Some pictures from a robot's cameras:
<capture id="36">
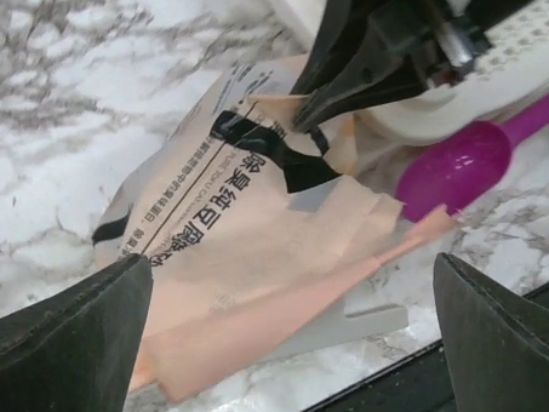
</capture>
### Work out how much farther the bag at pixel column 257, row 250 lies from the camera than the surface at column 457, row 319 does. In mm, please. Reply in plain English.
By about 143 millimetres.

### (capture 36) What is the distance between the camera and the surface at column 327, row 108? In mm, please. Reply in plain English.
About 281 millimetres.

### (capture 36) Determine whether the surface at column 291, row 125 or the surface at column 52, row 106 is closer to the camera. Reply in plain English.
The surface at column 291, row 125, it seems.

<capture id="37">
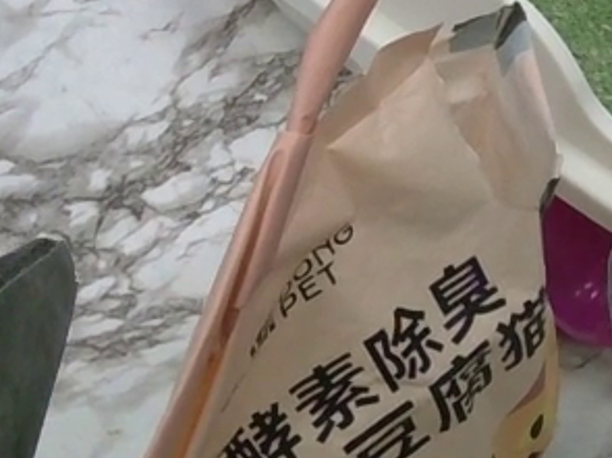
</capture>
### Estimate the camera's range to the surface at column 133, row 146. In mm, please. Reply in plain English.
It's roughly 563 millimetres from the lens.

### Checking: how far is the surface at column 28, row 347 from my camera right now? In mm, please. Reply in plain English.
Maybe 135 millimetres.

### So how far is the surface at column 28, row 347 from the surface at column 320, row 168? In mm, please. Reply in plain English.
Looks like 128 millimetres.

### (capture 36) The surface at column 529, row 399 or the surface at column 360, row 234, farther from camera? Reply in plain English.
The more distant is the surface at column 360, row 234.

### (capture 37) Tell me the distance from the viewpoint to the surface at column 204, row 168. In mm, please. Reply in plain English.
The surface at column 204, row 168 sits about 553 millimetres away.

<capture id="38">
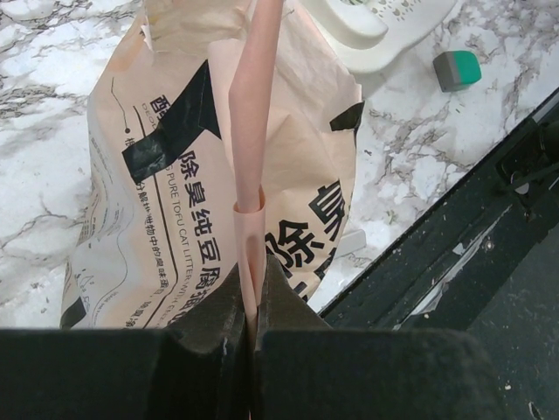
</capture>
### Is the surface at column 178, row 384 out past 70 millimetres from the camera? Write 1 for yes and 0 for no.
0

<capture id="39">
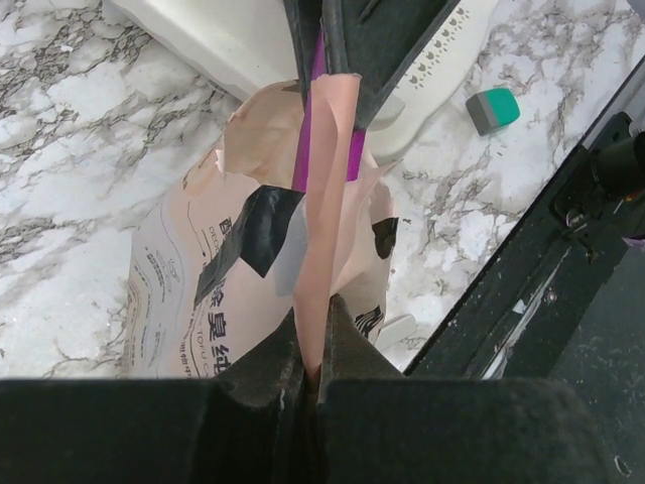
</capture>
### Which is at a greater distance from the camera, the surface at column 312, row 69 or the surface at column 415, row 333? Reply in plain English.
The surface at column 415, row 333 is the farther one.

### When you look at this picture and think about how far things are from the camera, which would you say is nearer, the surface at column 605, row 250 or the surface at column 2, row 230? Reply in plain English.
Looks like the surface at column 2, row 230.

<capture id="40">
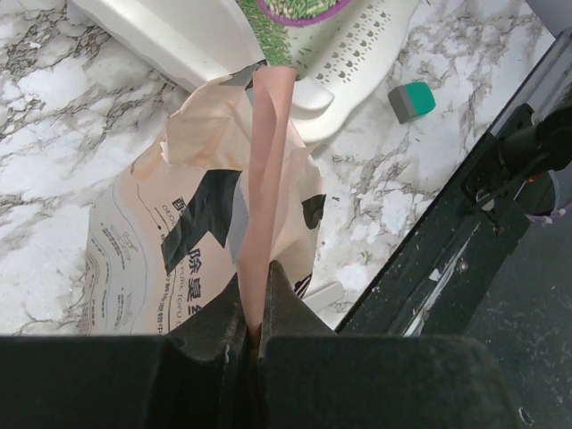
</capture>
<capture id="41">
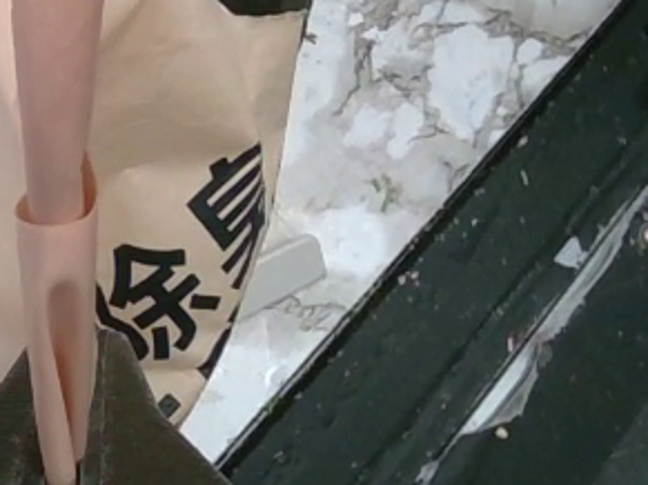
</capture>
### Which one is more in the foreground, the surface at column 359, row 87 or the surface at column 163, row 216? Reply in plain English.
Should be the surface at column 163, row 216.

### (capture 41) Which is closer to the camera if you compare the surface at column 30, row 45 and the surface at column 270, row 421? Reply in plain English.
Pretty sure it's the surface at column 30, row 45.

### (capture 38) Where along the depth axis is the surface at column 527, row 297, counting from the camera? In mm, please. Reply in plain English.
Somewhere near 457 millimetres.

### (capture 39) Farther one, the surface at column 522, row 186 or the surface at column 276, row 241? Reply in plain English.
The surface at column 522, row 186, it's more distant.

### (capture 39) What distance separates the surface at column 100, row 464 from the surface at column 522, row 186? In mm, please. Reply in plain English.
Roughly 520 millimetres in a straight line.

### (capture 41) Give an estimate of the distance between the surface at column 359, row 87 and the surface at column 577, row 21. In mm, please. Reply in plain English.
Around 129 millimetres.

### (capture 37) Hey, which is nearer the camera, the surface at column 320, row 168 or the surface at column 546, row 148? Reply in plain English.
The surface at column 320, row 168 sits closer.

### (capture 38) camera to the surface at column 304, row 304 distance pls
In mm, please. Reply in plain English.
Looks like 94 millimetres.

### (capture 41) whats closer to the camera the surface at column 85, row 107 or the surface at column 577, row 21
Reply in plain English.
Closer: the surface at column 85, row 107

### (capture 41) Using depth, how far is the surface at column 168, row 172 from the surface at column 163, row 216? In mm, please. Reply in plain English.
It comes to 8 millimetres.

